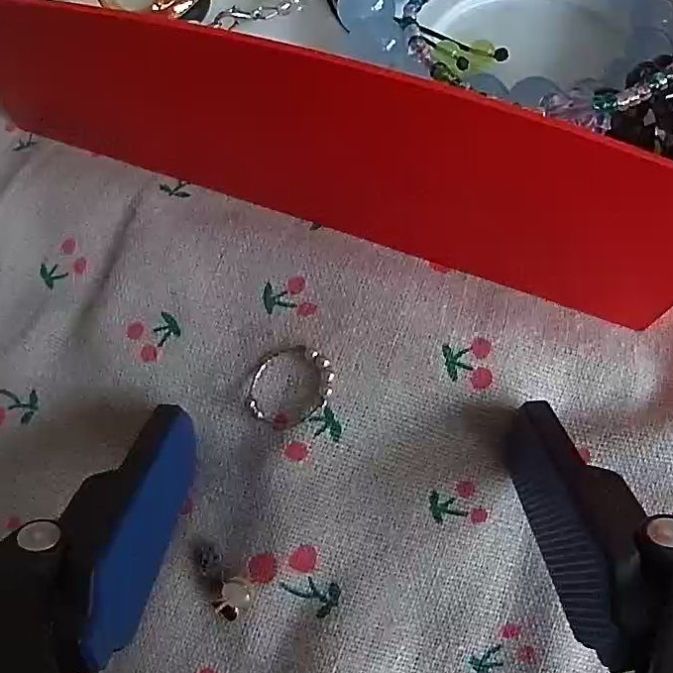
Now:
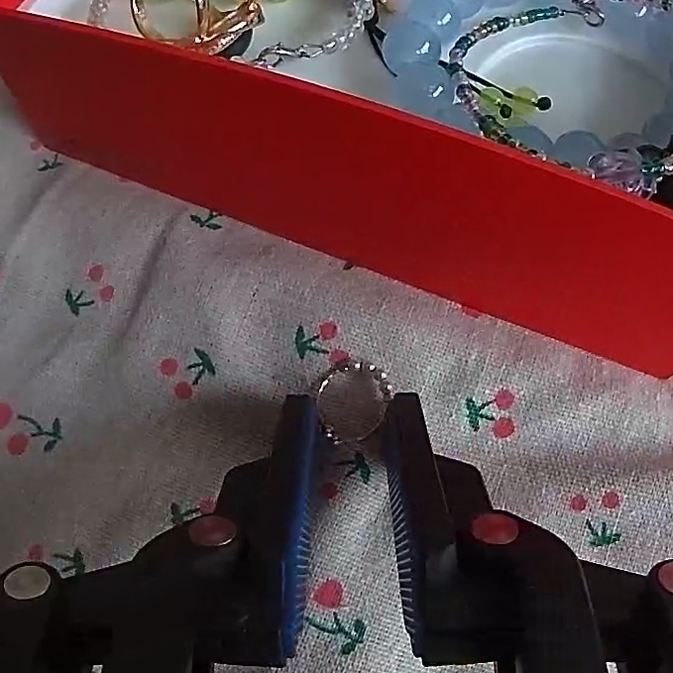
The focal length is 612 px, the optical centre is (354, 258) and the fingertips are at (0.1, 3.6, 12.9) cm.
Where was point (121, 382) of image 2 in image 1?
[92, 350]
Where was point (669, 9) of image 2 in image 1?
out of view
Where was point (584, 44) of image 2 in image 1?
out of view
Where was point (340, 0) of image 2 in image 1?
out of view
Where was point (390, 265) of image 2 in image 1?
[354, 223]
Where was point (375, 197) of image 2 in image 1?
[332, 150]
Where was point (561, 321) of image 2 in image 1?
[530, 274]
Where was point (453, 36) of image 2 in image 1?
out of view
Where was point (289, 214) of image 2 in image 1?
[252, 176]
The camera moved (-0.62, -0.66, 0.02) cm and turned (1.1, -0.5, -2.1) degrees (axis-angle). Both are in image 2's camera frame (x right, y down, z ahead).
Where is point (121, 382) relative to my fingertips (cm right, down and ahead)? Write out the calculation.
Match in image 1: (92, 350)
Lens distortion: large, but it mostly cancels out here
Corrected for the turn = (92, 350) rotated by (-1.1, 0.5, 2.1) degrees = (94, 352)
Disparity in y = 352 - 382 = -30 px
Pixels from centre = 352 - 258 = 94 px
Depth = (focal length * move down - pixels from centre * move ahead) / disparity = (612 * (-0.66) - 94 * 0.02) / (-30) = (-403.92 - 1.88) / (-30) = -405.8 / (-30) = 13.5 cm
Right of the camera ~ -5.5 cm
Down from the camera ~ 2.9 cm
Offset = (right, down, depth) - fingertips = (-5.5, 2.9, 13.5) - (0.1, 3.6, 12.9) = (-5.6, -0.7, 0.6) cm
If I closed now, would that point be between the fingertips? no
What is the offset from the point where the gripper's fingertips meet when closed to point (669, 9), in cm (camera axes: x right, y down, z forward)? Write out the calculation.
Match in image 1: out of view, so can't triangulate
Depth by eye ~ 11.4 cm
Right of the camera ~ 7.0 cm
Down from the camera ~ -5.5 cm
Offset = (right, down, depth) - fingertips = (7.0, -5.5, 11.4) - (0.1, 3.6, 12.9) = (6.9, -9.1, -1.5) cm
If I closed now, would that point be between the fingertips? no
